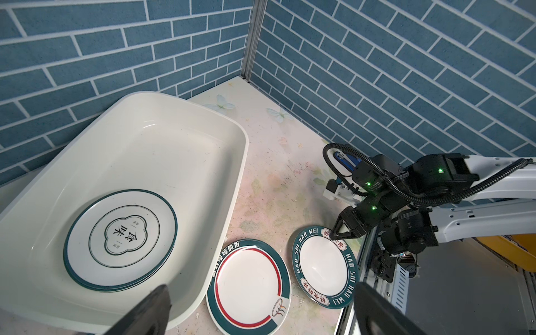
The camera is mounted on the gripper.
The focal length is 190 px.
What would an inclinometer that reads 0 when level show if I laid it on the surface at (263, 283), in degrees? Around 3 degrees.
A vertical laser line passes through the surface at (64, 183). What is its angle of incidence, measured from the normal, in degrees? Around 79 degrees.
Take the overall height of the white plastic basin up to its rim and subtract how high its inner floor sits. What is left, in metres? Around 0.08 meters.
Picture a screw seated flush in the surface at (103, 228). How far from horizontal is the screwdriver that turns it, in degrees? Around 88 degrees.
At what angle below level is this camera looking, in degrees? Around 48 degrees.
